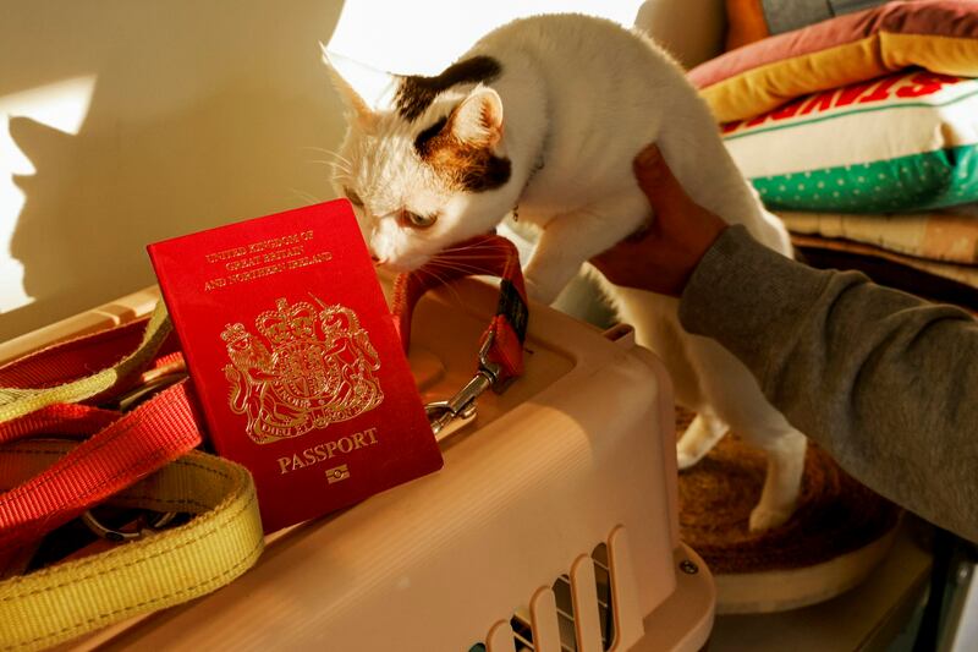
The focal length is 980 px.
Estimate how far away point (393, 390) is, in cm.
41.2
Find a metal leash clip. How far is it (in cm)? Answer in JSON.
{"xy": [465, 394], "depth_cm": 44.3}
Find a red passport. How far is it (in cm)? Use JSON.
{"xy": [296, 359], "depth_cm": 40.5}
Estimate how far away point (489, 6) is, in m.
0.802
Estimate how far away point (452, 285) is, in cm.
54.8
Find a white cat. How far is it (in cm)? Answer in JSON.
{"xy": [564, 187], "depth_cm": 62.6}
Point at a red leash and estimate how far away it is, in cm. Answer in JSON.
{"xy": [494, 335], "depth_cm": 46.2}
